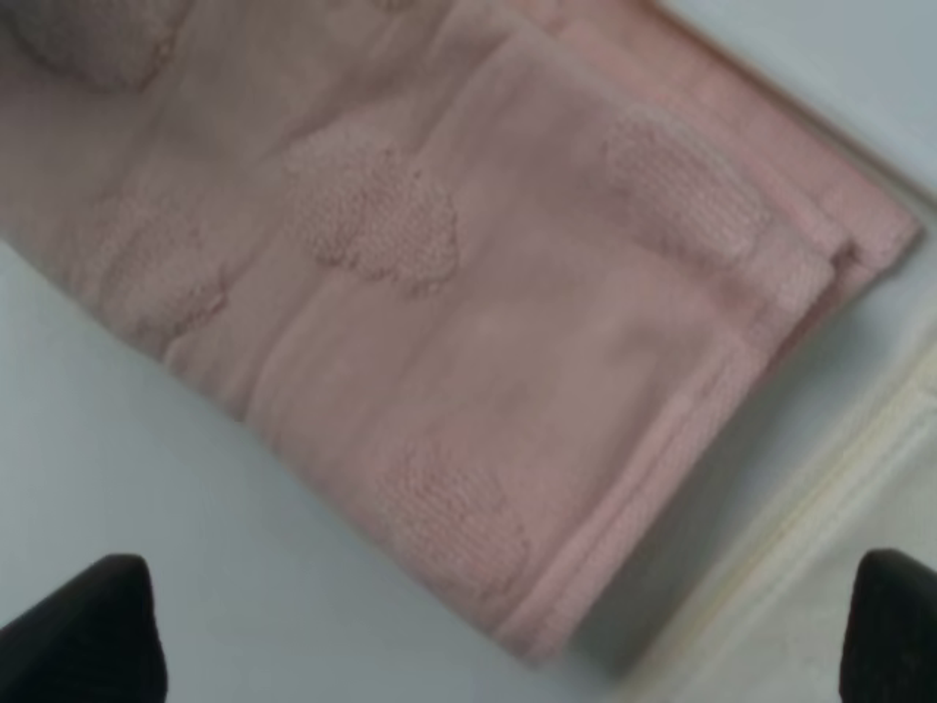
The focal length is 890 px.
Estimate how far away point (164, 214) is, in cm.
21.0
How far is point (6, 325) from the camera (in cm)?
22.2
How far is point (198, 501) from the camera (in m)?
0.218
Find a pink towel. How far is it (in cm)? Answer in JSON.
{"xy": [486, 277], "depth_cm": 20.2}
